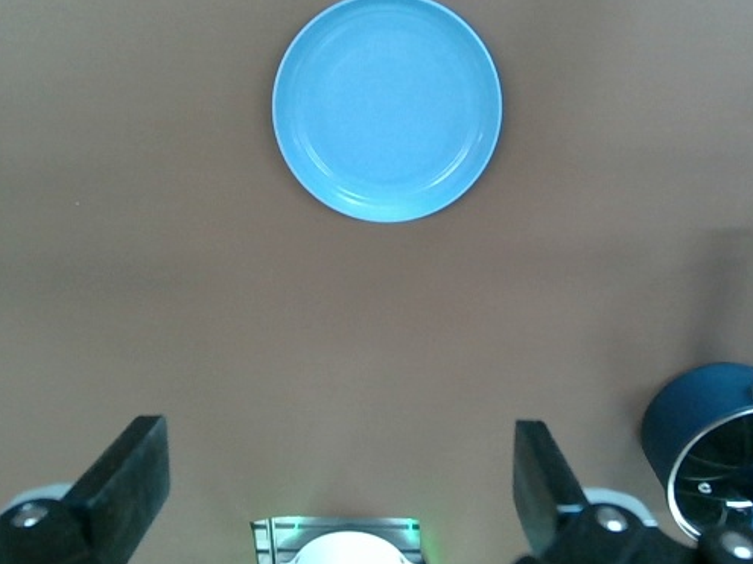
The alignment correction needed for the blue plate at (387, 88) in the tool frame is 16 mm to the right and 133 mm up.
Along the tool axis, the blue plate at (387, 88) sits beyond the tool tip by 374 mm.
